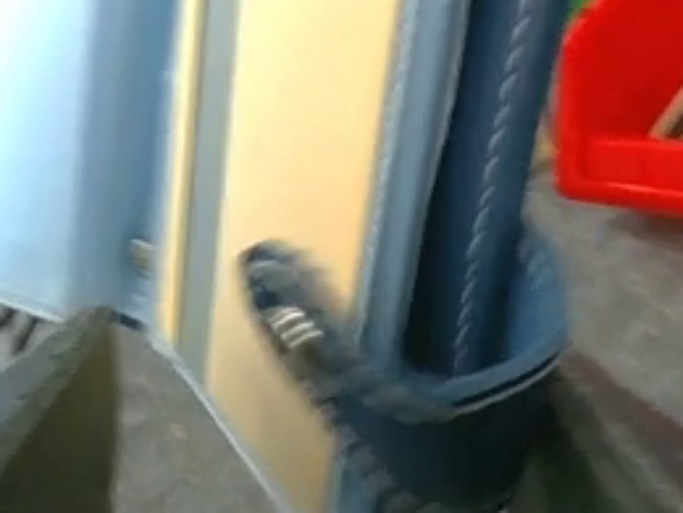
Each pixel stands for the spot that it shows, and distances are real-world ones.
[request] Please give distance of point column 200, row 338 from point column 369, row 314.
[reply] 4.3 cm
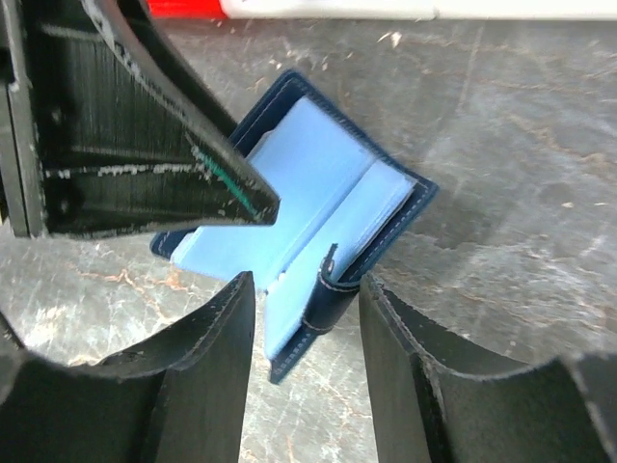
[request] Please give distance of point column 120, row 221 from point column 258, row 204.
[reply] 4.8 cm
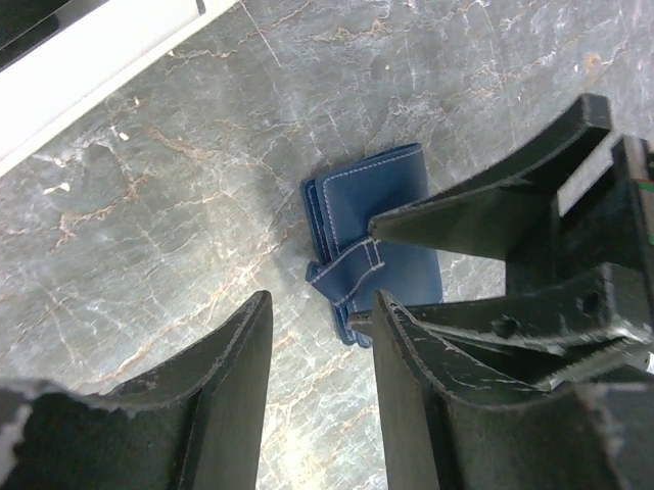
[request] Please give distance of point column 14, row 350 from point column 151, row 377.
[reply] 13.8 cm
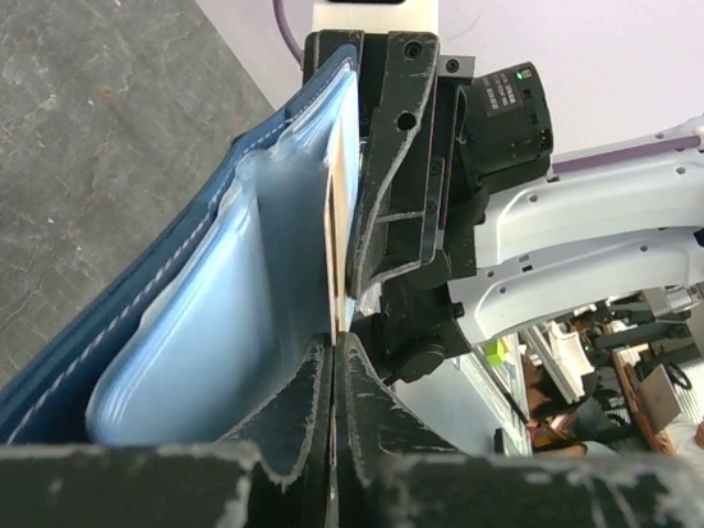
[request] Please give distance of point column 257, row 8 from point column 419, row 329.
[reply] 45.4 cm
